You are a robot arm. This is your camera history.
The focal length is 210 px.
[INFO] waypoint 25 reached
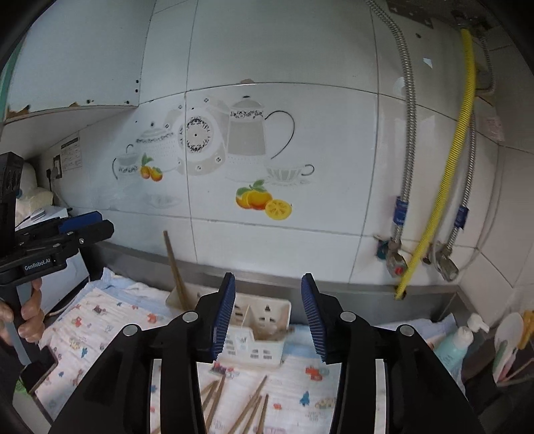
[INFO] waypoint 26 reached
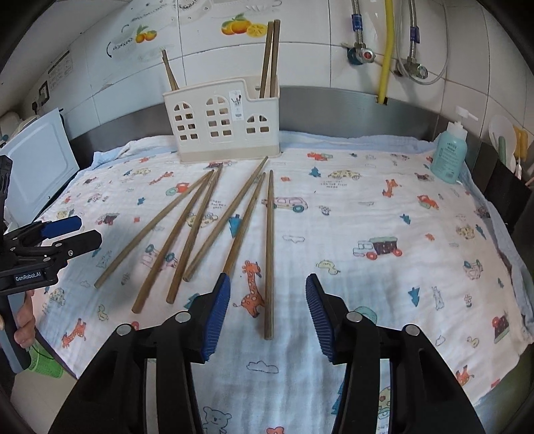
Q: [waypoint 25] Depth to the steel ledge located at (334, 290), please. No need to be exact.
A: 376 mm
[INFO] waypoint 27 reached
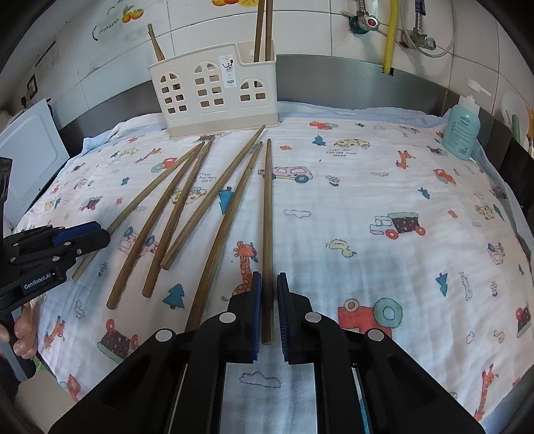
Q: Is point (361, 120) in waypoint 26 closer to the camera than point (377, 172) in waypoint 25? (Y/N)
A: N
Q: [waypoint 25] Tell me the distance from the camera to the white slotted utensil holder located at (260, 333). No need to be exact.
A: 347 mm
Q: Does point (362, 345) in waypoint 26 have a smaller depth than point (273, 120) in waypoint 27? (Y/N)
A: Y
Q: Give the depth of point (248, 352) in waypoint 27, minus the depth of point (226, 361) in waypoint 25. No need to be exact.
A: -259 mm
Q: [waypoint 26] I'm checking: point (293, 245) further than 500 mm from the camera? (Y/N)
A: N
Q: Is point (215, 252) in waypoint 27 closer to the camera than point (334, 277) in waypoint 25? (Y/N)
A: Y
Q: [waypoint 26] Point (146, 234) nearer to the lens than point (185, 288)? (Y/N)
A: N
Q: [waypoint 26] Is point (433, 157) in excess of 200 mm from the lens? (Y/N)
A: Y
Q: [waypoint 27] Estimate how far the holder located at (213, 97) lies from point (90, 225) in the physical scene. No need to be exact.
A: 237 mm
